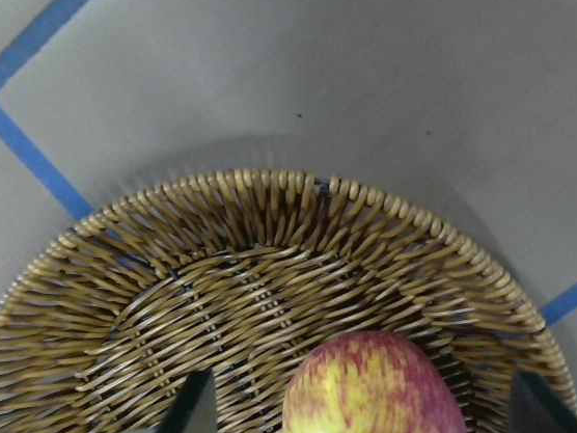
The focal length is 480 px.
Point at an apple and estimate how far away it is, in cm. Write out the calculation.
Position in the image: (369, 408)
Edge pixels: (283, 403), (457, 403)
Size in pixels = 457 - 283 = 174 px
True size ~ 6.3 cm
Distance from the camera = focal length * true size / size in pixels = 480 * 6.3 / 174 = 17.4 cm
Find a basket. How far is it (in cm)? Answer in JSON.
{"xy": [229, 272], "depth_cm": 19.1}
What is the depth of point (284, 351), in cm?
19.8
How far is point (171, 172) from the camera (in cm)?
18.3
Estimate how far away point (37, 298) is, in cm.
18.1
